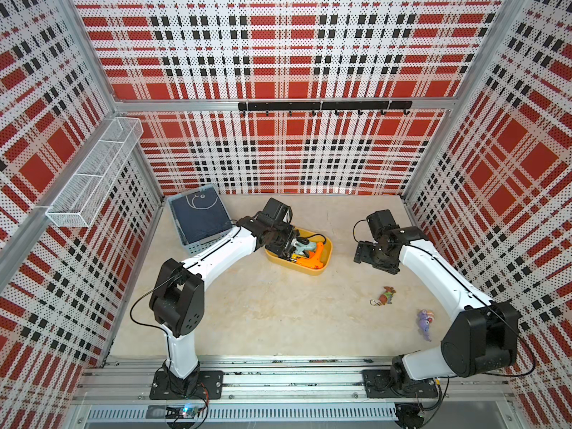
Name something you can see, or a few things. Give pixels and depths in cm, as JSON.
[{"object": "white wire mesh shelf", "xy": [81, 200], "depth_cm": 70.4}, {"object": "red green toy keychain", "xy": [386, 298], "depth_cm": 90.4}, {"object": "dark blue folded cloth", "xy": [199, 215], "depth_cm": 108.2}, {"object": "aluminium base rail", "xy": [255, 390], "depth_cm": 74.2}]
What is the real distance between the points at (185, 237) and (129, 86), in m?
0.557
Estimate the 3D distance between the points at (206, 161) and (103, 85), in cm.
43.2
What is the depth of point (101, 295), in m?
0.864
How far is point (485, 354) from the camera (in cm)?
42.7
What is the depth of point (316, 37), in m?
0.775
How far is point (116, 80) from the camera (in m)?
0.861
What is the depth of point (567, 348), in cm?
59.9
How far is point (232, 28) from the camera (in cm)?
75.4
